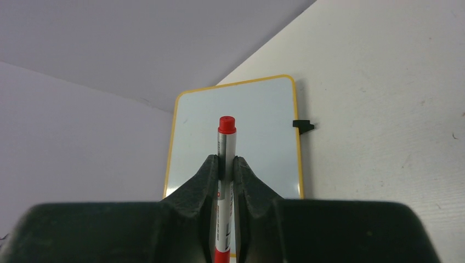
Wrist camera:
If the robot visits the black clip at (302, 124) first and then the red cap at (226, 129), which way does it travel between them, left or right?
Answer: Left.
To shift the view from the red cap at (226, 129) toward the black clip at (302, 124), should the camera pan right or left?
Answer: Right.
